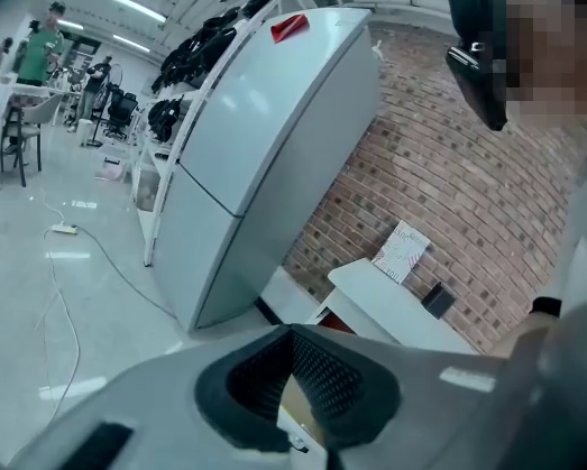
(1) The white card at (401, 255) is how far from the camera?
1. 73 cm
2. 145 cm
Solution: 1. 73 cm
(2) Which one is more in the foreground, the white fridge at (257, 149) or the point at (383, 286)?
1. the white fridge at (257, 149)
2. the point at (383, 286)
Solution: 1. the white fridge at (257, 149)
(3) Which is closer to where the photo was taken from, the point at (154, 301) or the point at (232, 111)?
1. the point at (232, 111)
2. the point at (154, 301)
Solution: 1. the point at (232, 111)
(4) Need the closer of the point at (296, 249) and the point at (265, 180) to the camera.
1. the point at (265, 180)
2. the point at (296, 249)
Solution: 1. the point at (265, 180)
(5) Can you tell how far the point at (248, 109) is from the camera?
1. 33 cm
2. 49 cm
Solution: 2. 49 cm
